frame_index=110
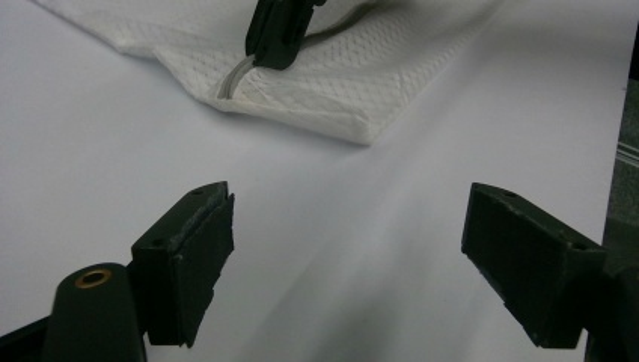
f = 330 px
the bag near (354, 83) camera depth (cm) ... 20.7
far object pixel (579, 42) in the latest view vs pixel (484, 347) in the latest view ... pixel (579, 42) in the latest view
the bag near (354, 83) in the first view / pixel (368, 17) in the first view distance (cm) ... 8.0
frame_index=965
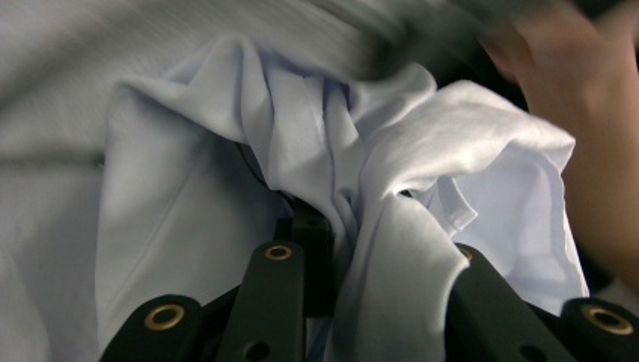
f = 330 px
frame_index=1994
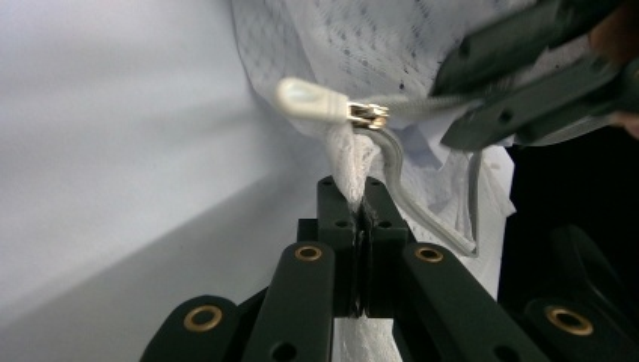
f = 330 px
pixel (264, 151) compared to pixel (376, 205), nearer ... pixel (376, 205)
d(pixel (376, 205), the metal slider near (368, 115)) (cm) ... 2.6
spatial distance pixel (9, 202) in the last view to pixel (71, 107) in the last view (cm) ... 2.9
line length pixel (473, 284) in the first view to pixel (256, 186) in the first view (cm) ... 11.1
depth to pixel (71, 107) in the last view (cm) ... 8.8
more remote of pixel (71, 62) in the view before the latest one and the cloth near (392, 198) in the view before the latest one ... pixel (71, 62) in the view before the latest one
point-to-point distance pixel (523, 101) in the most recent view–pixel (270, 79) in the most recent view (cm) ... 8.9
